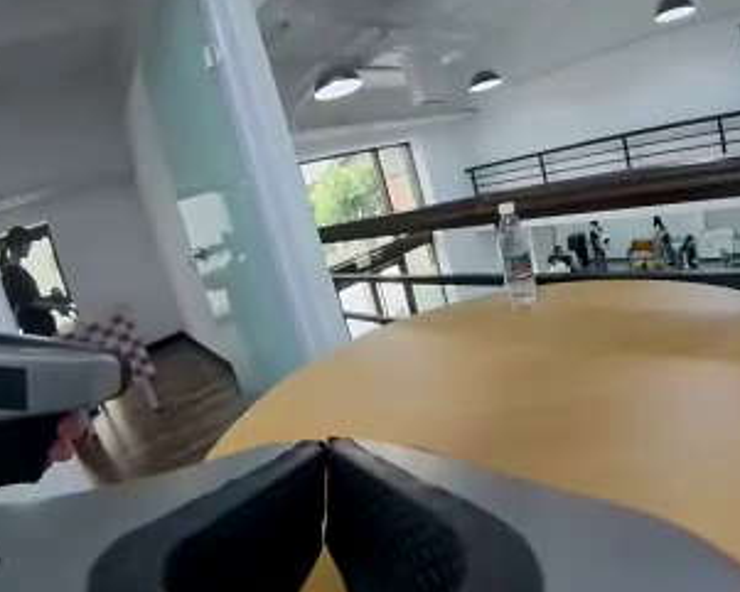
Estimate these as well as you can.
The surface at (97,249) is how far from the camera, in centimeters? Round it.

about 309 cm

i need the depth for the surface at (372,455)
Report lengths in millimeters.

about 102 mm

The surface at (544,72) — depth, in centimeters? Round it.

about 508 cm

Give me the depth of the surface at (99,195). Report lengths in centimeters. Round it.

about 301 cm

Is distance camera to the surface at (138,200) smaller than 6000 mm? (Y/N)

Y

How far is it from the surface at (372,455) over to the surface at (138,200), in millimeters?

about 4089 mm

